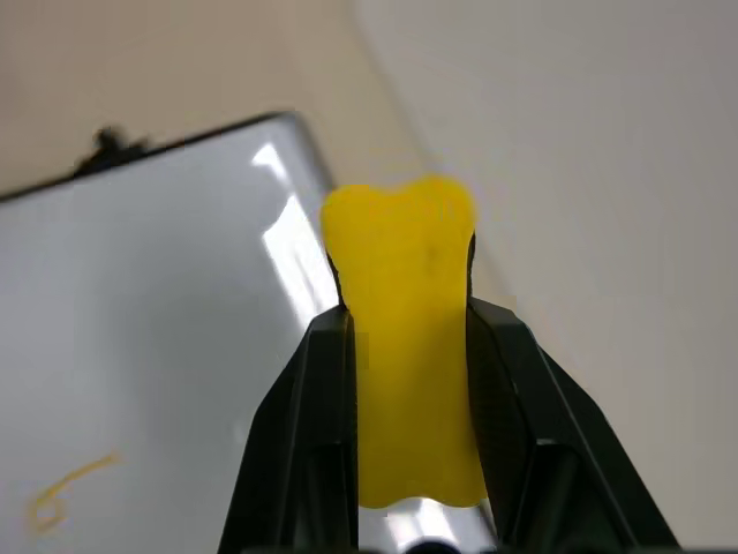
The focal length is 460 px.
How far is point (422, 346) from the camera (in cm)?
9.1
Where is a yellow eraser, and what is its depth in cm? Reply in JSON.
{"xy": [409, 335], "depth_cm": 9.1}
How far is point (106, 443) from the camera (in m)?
0.170
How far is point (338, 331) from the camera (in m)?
0.081
